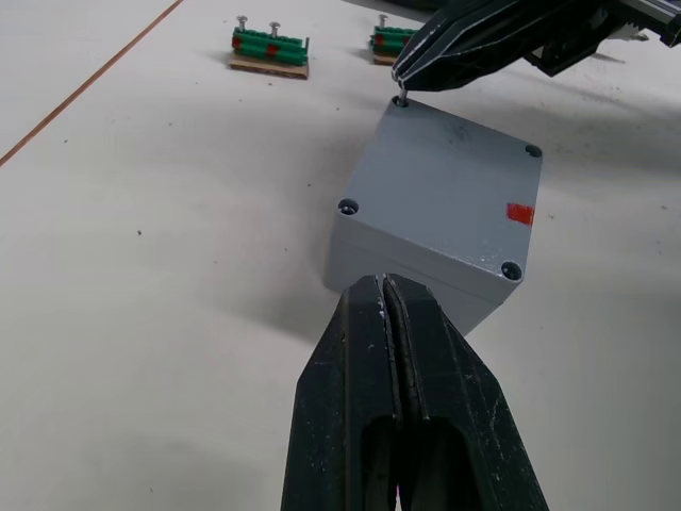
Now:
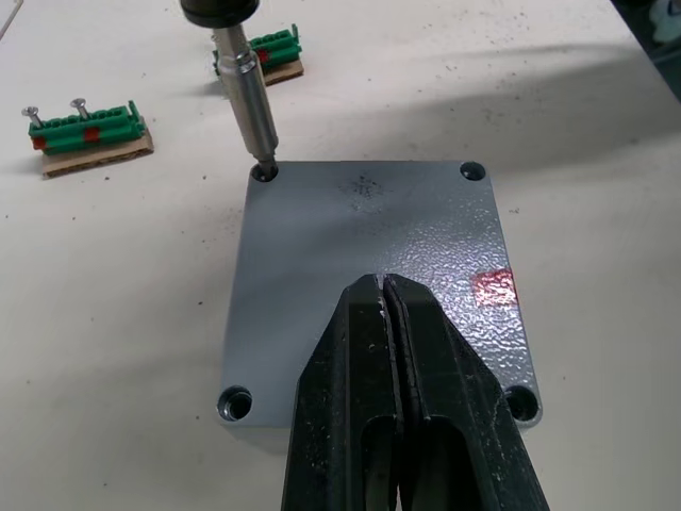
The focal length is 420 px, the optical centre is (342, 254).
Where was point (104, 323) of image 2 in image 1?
[243, 171]
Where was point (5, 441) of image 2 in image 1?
[164, 213]
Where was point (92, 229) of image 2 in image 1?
[251, 112]
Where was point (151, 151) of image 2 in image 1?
[306, 78]
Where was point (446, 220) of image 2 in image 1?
[505, 170]
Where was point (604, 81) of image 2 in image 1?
[664, 156]
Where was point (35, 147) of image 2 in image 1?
[232, 44]
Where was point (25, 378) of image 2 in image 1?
[184, 183]
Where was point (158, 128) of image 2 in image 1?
[315, 64]
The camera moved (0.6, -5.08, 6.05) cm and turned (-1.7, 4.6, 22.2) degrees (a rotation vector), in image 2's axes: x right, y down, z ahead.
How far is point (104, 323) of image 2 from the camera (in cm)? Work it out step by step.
Match in image 1: (243, 171)
Lens distortion: small
Corrected for the turn = (243, 171) rotated by (1.7, -4.6, -22.2) degrees = (179, 208)
Shift in y = 208 − 323 = -115 px
Pixels from centre = 208 − 254 = -46 px
Depth = (focal length × move down − pixels from centre × move ahead) / shift = (420 × (-5.08) − (-46) × 6.05) / (-115) = (-2133.6 − (-278.3)) / (-115) = -1855.3 / (-115) = 16.1 cm
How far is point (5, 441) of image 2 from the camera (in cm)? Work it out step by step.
Match in image 1: (164, 213)
Lens distortion: small
Corrected for the turn = (164, 213) rotated by (1.7, -4.6, -22.2) degrees = (118, 279)
Shift in y = 279 − 441 = -162 px
Pixels from centre = 279 − 254 = 25 px
Depth = (focal length × move down − pixels from centre × move ahead) / shift = (420 × (-5.08) − 25 × 6.05) / (-162) = (-2133.6 − 151.25) / (-162) = -2284.85 / (-162) = 14.1 cm
